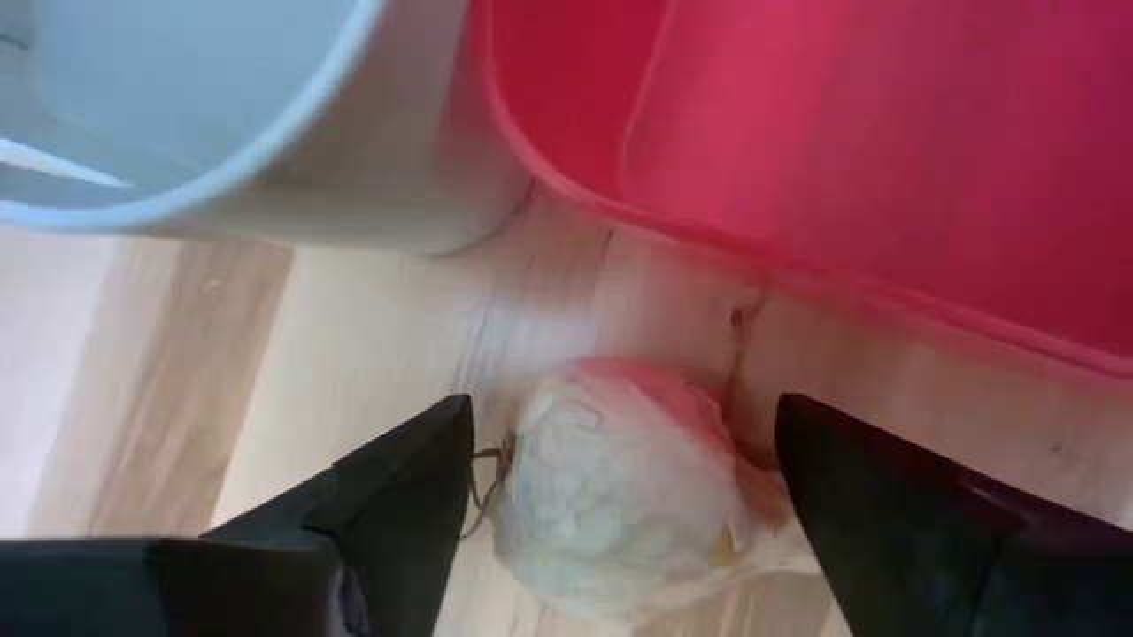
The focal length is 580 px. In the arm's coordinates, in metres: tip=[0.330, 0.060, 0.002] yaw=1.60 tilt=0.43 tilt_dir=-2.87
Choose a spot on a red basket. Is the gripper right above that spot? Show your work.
Red basket: pixel (850, 160)
Spot straight below the gripper: (625, 424)
Gap right in the image ≈ 0.044 m
Gap up in the image ≈ 0.051 m
Image right, in the arm's axes = (cos(yaw), sin(yaw)) = (cos(1.60), sin(1.60)) = (-0.029, 1.000)
Image up, in the arm's axes = (-sin(yaw), cos(yaw)) = (-1.000, -0.029)
Move = gap right × image right + gap up × image up = 0.044 × (-0.029, 1.000) + 0.051 × (-1.000, -0.029) = (-0.052, 0.043) m
Target = tip + move = (0.330, 0.060) + (-0.052, 0.043) = (0.278, 0.103) m
Distance to move = √((-0.052)² + 0.043²) = 0.067 m
Lined up (within 0.02 m)? 0.067 ≥ 0.02, so no
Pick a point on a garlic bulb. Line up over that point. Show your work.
Garlic bulb: pixel (609, 482)
Spot straight below the gripper: (625, 424)
Gap right in the image ≈ -0.001 m
Gap up in the image ≈ -0.006 m
Image right, in the arm's axes = (cos(yaw), sin(yaw)) = (cos(1.60), sin(1.60)) = (-0.029, 1.000)
Image up, in the arm's axes = (-sin(yaw), cos(yaw)) = (-1.000, -0.029)
Move = gap right × image right + gap up × image up = -0.001 × (-0.029, 1.000) + (-0.006) × (-1.000, -0.029) = (0.006, -0.001) m
Target = tip + move = (0.330, 0.060) + (0.006, -0.001) = (0.336, 0.059) m
Distance to move = √(0.006² + (-0.001)²) = 0.006 m
Lined up before moving (within 0.02 m)? 0.006 < 0.02, so yes
